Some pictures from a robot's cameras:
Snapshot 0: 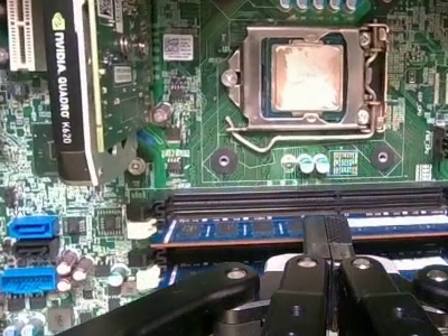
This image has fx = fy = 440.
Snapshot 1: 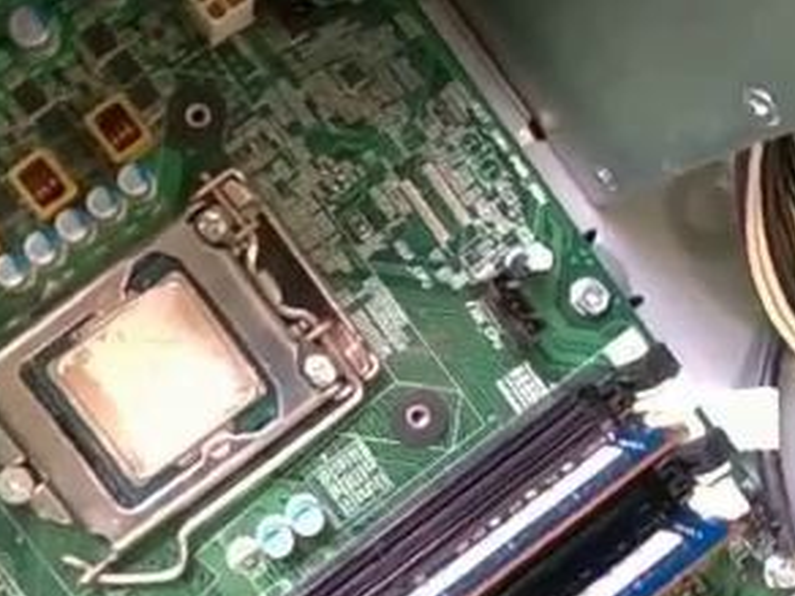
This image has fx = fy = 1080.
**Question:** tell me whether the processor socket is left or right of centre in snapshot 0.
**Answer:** Right

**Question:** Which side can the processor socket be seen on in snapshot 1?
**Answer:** Left

